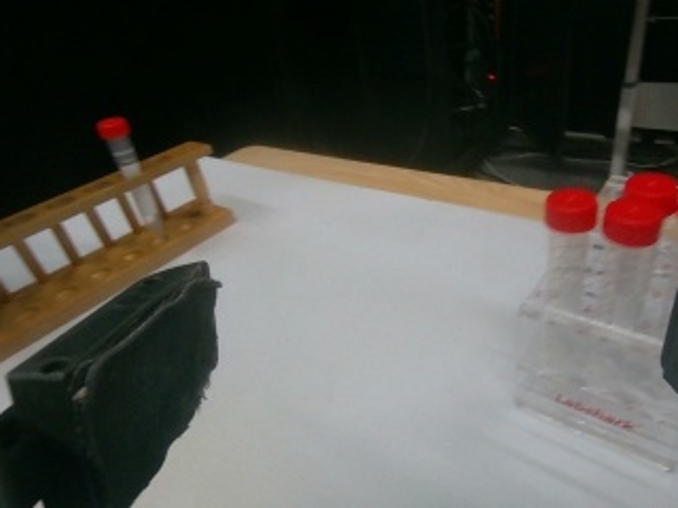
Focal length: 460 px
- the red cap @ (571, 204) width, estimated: 1.9 centimeters
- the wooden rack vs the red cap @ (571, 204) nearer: The red cap
